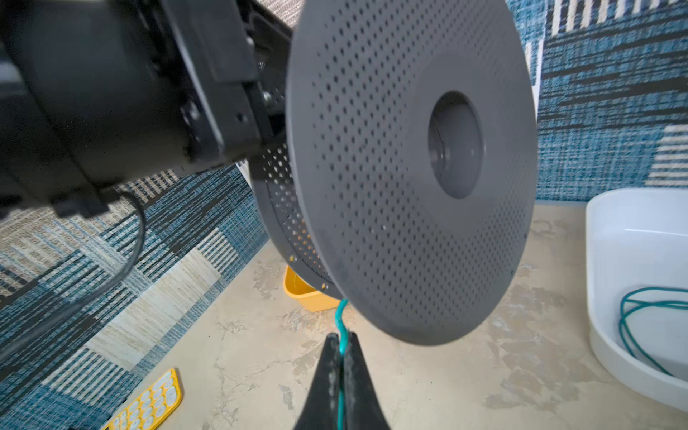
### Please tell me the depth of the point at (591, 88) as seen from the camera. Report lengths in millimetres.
I'd say 354 millimetres.

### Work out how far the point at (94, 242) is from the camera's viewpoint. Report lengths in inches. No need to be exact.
Close to 19 inches.

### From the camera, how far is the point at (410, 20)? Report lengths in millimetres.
It's 98 millimetres away.

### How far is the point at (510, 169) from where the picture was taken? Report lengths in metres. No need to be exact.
It's 0.15 metres away.

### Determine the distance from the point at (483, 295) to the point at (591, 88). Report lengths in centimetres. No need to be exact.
approx 42 centimetres

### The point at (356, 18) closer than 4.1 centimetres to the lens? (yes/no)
No

